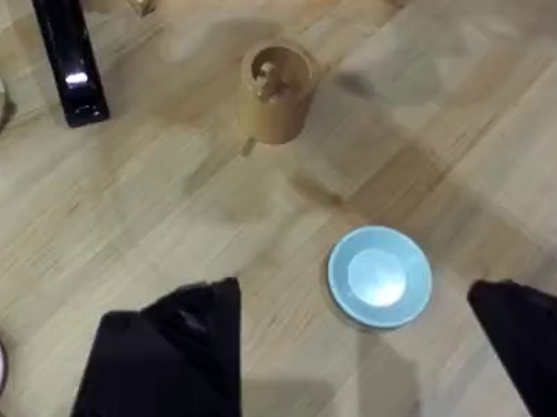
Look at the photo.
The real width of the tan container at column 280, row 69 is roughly 5.6cm.
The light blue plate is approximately 8.0cm in width.
